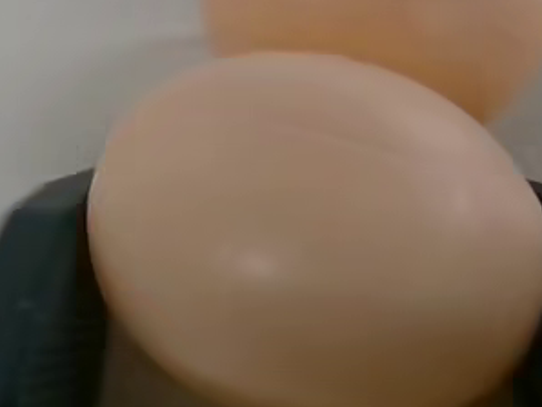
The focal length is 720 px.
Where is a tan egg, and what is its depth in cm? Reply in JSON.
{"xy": [317, 240], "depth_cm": 6.8}
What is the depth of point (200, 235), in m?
0.070
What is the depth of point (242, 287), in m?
0.068
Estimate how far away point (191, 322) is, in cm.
7.0
